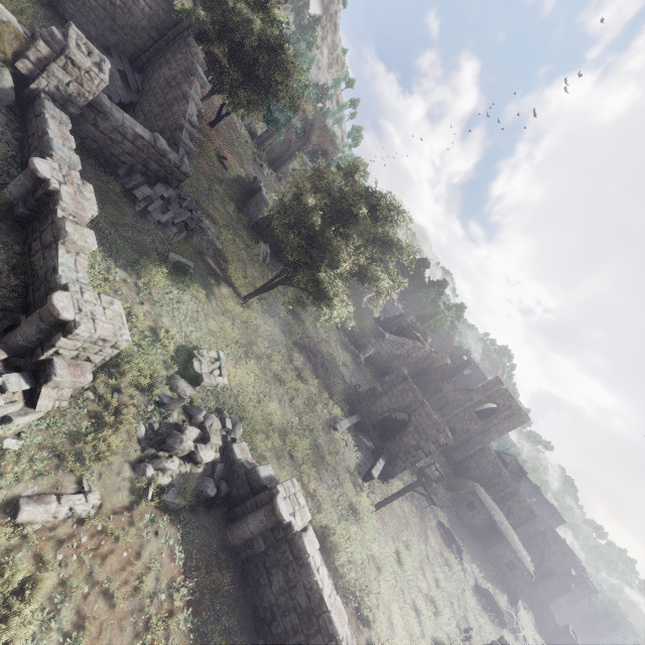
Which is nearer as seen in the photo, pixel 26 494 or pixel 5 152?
pixel 26 494

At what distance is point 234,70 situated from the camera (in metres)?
21.4

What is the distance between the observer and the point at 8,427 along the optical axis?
6062 mm

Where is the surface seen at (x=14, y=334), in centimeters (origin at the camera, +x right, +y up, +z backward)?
(-644, -24, -675)

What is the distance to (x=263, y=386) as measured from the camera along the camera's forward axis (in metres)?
15.4

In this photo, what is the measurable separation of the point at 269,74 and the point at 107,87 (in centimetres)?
984

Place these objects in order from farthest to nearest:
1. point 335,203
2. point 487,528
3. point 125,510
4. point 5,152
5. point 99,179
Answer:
point 487,528 > point 335,203 > point 99,179 > point 5,152 > point 125,510

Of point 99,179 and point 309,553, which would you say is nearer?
point 309,553

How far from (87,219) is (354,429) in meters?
19.0

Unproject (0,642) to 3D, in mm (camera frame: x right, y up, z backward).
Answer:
(-4711, -4682, -4719)

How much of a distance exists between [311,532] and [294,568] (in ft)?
3.23

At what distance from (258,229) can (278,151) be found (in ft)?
83.2

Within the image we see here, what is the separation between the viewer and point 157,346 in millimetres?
10641

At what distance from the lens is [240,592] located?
28.7 feet

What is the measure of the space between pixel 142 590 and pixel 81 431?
364cm

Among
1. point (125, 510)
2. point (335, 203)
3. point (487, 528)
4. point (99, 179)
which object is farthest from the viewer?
point (487, 528)

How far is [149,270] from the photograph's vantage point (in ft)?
40.8

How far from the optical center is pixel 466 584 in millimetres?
24672

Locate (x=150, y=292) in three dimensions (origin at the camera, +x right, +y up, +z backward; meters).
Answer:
(-6.36, 1.10, -11.93)

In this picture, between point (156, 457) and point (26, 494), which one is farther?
point (156, 457)

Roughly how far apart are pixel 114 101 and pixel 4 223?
12324 millimetres

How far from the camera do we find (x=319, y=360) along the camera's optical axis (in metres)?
22.6

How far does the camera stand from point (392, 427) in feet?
93.3
